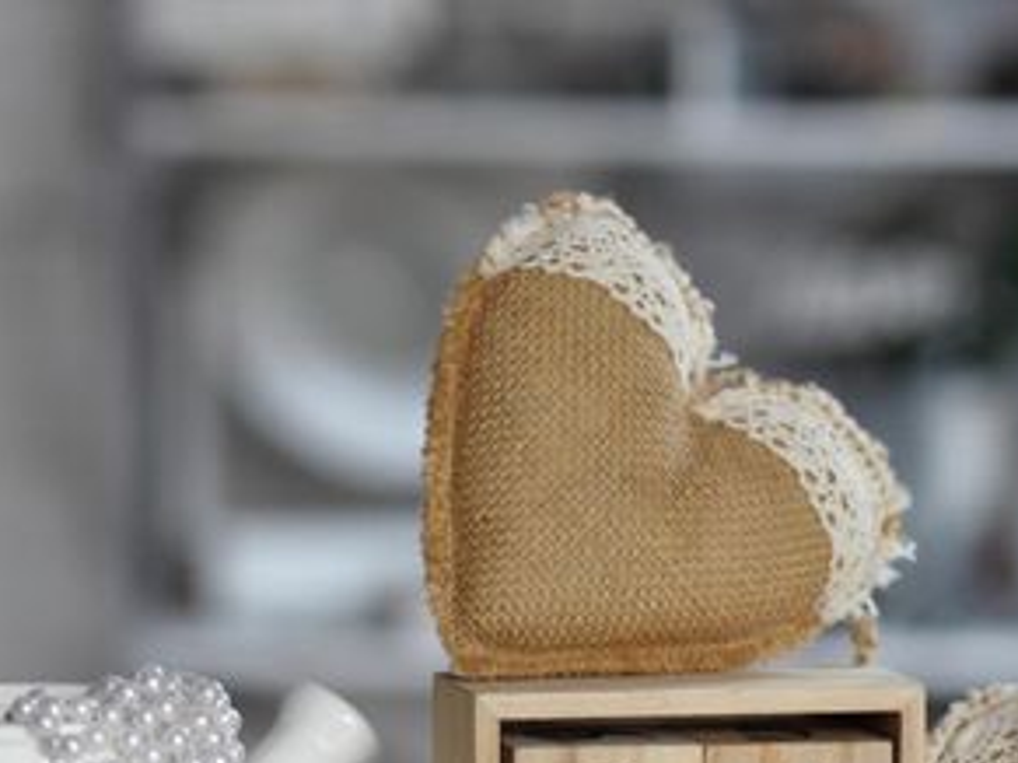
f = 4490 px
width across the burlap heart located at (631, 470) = 11.2 cm
